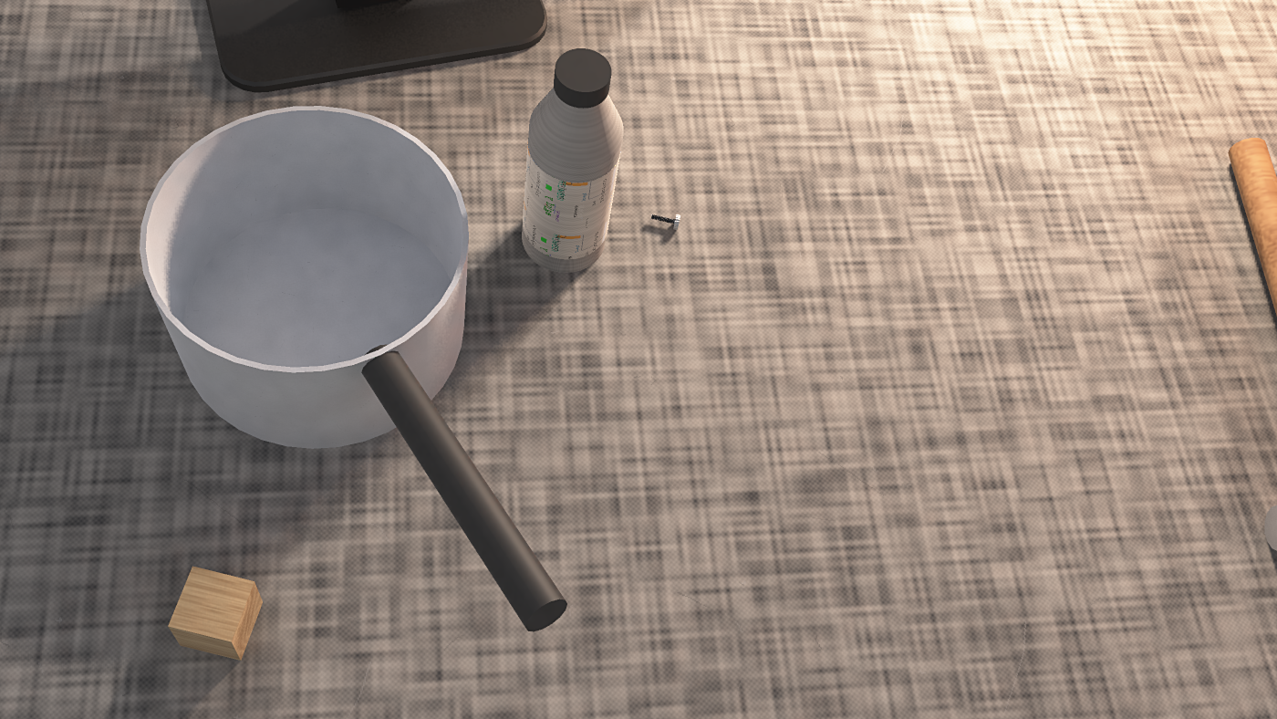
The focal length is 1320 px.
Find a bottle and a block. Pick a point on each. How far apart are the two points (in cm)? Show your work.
Bottle: pixel (572, 165), depth ~ 72.6 cm
Block: pixel (216, 613), depth ~ 66.1 cm
Offset across the image ~ 29.1 cm
Depth offset = 72.6 - 66.1 = 6.5 cm
Total distance = sqrt(offset across the image**2 + depth offset**2) = sqrt(29.1**2 + 6.5**2) = 29.8 cm
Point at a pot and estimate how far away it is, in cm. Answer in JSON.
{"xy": [327, 286], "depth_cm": 79.2}
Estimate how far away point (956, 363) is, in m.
0.82
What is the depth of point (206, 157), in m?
0.73
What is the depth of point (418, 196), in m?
0.78
